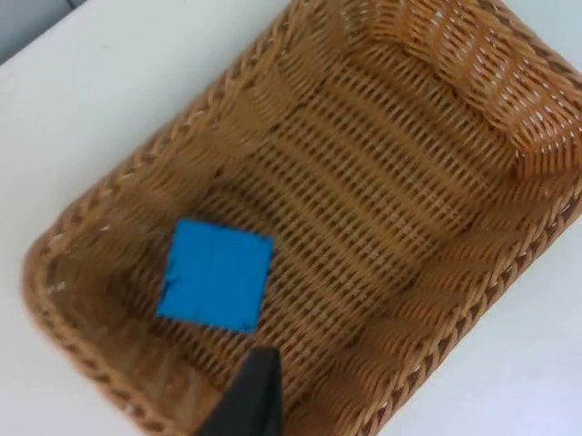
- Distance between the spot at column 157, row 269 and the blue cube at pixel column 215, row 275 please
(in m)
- The blue cube at pixel column 215, row 275 lies at a distance from the spot at column 157, row 269 of about 0.064 m.
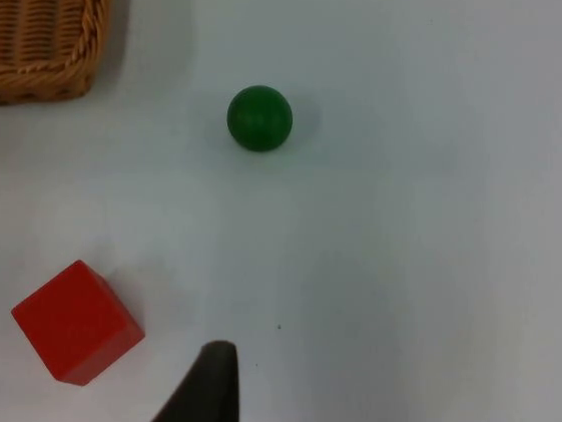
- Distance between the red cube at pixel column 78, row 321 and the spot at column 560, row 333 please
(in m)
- The spot at column 560, row 333 lies at a distance from the red cube at pixel column 78, row 321 of about 0.290 m.
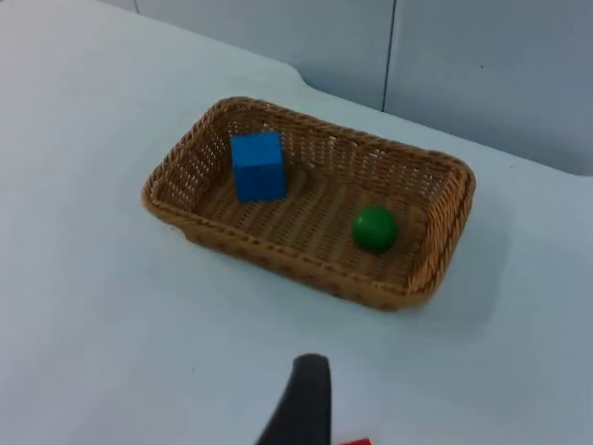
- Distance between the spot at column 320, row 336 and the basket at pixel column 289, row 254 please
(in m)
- The basket at pixel column 289, row 254 lies at a distance from the spot at column 320, row 336 of about 0.084 m.
